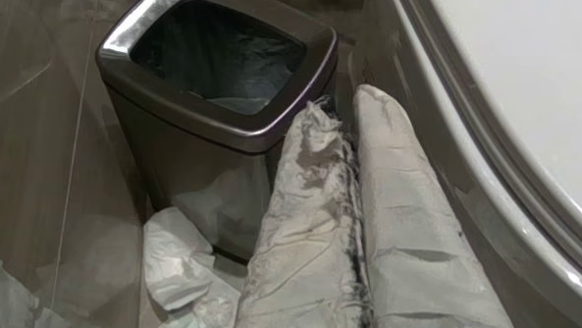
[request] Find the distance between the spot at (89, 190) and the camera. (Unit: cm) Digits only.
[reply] 65
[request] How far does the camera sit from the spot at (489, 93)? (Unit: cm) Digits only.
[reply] 41
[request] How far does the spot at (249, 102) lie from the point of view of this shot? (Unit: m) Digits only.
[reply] 0.78
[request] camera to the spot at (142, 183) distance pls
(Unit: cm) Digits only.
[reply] 86
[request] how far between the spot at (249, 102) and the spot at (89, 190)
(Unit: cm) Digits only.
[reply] 23
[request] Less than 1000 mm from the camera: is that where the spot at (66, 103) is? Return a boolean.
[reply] true
